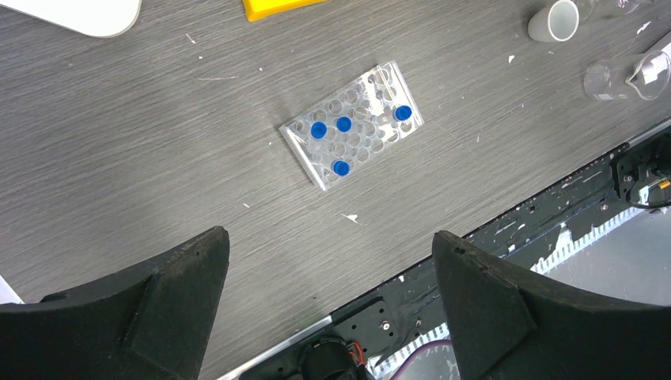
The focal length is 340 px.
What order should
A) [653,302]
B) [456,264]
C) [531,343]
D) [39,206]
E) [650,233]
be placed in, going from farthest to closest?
[653,302], [650,233], [39,206], [456,264], [531,343]

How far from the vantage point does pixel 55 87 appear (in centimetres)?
28.7

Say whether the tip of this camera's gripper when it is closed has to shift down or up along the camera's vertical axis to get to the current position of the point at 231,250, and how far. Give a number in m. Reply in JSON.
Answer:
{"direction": "down", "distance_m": 0.045}

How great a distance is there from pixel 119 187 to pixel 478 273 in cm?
32.9

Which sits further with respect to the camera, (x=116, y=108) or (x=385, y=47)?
(x=385, y=47)

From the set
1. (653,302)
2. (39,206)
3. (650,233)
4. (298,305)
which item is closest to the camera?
(39,206)

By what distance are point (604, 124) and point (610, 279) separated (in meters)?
0.271

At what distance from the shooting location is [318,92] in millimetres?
357

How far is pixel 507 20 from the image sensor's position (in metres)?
0.410

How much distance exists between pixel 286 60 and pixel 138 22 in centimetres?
13.2

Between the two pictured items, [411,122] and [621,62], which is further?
[621,62]

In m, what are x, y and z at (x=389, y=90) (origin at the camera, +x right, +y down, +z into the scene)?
(0.056, -0.103, 0.348)

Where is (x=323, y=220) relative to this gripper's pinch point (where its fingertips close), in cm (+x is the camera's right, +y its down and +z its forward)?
(-1.1, 1.4, 24.1)

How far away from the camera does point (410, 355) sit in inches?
16.69

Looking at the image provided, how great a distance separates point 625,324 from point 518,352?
34mm

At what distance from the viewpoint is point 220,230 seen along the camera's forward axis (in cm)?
14.0

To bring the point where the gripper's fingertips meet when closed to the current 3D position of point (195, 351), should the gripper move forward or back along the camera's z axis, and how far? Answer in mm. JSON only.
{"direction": "back", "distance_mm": 37}

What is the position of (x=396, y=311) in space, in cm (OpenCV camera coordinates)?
(8.0, 15.6, 44.7)

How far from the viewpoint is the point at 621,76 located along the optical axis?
0.485m

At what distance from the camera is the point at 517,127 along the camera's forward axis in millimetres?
449

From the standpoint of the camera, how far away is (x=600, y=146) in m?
0.504

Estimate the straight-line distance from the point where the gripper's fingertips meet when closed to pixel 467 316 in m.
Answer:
0.064

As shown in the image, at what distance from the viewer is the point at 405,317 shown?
45.3cm

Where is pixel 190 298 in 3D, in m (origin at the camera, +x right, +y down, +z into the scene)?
(-0.046, 0.034, 0.108)

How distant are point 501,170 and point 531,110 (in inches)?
3.47

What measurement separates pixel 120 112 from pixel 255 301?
236mm
